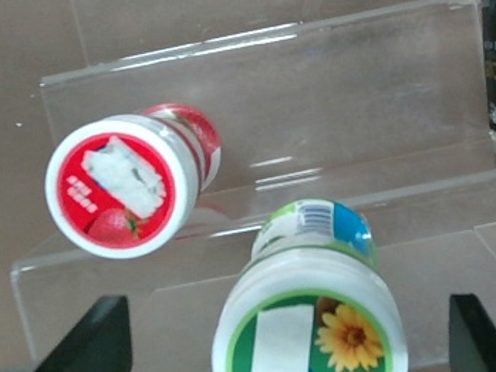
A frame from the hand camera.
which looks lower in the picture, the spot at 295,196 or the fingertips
the fingertips

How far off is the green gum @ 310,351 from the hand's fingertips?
1.4 cm

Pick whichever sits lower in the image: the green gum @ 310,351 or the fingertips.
the green gum @ 310,351

